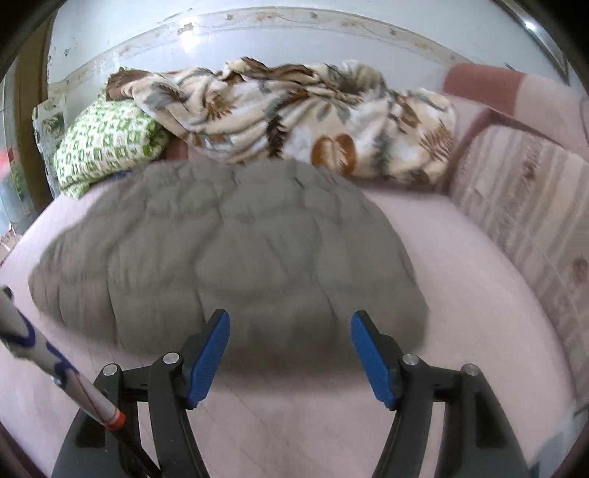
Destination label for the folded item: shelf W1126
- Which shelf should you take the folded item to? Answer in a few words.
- Shelf W1126
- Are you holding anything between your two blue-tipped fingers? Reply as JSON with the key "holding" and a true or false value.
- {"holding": false}
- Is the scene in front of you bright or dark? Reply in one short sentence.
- The scene is brightly lit.
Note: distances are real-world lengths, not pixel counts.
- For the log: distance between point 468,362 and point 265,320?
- Somewhere around 10.3 inches.
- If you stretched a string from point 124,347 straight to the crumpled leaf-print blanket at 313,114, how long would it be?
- Around 23.3 inches.
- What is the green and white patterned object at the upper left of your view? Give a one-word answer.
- Pillow
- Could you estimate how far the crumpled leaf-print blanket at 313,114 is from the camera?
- Roughly 19.2 inches from the viewpoint.
